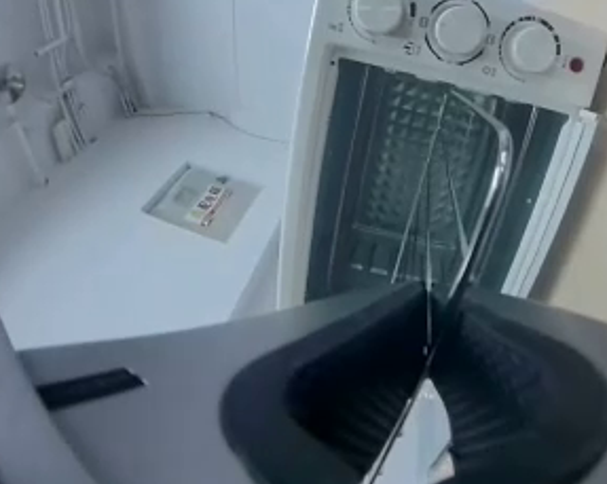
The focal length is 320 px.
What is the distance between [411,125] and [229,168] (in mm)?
1796

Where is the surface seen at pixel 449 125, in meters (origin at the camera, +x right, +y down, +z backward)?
(0.220, -0.175, -0.437)

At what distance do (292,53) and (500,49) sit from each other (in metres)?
1.859

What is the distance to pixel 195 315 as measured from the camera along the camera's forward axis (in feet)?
5.075

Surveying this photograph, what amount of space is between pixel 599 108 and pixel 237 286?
1578 millimetres

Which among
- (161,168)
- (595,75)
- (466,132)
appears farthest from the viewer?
(161,168)

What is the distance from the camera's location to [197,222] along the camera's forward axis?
1.890 m

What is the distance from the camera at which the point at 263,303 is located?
1.743 meters

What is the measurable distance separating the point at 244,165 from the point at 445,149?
1.808 m

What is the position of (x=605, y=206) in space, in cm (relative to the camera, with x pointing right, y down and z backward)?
(23.0, -1.1, -17.8)

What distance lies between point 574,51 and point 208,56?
2.326m

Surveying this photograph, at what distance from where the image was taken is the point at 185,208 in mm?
1963

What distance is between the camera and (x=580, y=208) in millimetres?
214

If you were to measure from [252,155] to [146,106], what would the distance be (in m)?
1.166

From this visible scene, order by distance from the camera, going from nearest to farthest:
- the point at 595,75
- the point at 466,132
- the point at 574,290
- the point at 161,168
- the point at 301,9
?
the point at 595,75 → the point at 574,290 → the point at 466,132 → the point at 301,9 → the point at 161,168

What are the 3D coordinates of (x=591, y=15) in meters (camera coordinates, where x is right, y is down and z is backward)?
(0.288, -0.224, -0.180)

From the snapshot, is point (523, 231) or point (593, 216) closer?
point (593, 216)

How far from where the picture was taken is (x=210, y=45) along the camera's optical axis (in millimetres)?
1946

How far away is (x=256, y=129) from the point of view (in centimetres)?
231.6

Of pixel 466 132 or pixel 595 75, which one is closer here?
pixel 595 75

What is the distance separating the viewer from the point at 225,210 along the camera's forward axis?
76.14 inches

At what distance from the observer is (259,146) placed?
2.235 meters

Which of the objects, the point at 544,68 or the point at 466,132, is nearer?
the point at 544,68
